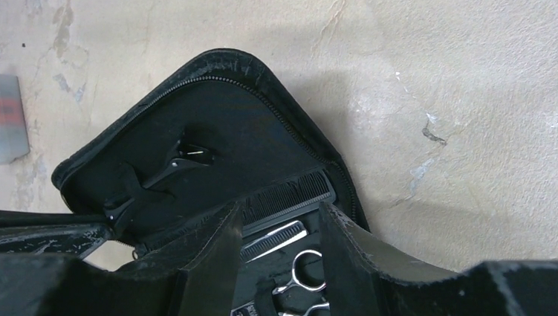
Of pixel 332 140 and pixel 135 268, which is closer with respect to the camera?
pixel 135 268

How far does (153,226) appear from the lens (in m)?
0.256

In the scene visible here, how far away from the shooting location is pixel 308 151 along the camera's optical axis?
17.4 cm

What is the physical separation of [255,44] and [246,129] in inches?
2.61

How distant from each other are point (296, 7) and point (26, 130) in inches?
16.45

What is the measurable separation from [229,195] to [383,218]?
10.1 centimetres

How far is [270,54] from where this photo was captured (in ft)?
0.668

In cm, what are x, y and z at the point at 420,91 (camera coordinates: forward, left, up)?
(15.7, -6.9, 3.3)

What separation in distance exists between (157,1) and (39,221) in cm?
18.5

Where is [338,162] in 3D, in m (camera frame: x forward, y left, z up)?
(0.175, -0.032, -0.002)

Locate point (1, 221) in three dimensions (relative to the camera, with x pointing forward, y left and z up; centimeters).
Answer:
(20.2, 17.4, -4.0)

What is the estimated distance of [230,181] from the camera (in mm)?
209

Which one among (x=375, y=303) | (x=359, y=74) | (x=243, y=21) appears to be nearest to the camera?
(x=375, y=303)

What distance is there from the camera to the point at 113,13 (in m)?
0.295

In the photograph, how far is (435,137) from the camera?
0.155 m

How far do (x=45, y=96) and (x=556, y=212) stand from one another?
0.479 m

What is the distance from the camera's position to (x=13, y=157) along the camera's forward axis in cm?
42.3

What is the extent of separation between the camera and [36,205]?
42.4cm

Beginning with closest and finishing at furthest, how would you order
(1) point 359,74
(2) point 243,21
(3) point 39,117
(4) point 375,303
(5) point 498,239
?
(4) point 375,303, (5) point 498,239, (1) point 359,74, (2) point 243,21, (3) point 39,117

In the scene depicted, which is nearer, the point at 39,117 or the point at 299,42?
the point at 299,42

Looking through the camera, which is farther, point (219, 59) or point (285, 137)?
point (285, 137)

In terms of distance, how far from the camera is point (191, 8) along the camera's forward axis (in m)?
0.239

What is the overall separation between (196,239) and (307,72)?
127mm
